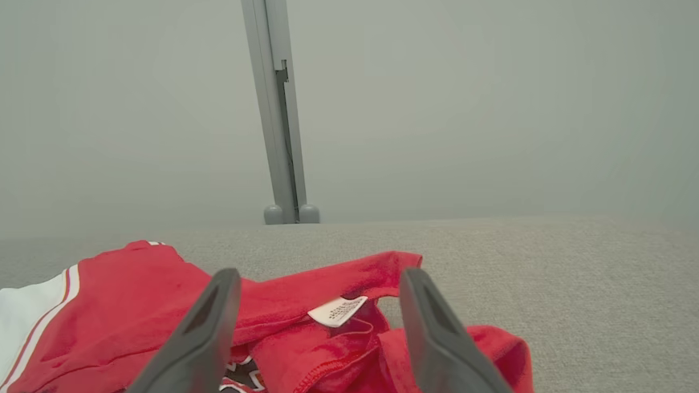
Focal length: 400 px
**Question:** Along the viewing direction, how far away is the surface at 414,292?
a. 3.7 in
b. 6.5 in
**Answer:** a

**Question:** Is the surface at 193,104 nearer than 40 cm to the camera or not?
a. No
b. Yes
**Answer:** a

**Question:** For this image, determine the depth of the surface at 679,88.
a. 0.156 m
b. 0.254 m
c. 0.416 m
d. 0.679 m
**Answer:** d

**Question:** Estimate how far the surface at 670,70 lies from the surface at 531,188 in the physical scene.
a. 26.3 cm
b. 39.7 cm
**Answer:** a

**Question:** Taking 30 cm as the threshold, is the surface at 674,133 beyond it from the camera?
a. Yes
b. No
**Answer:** a

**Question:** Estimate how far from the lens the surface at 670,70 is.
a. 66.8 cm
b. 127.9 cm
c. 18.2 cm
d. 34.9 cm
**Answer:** a

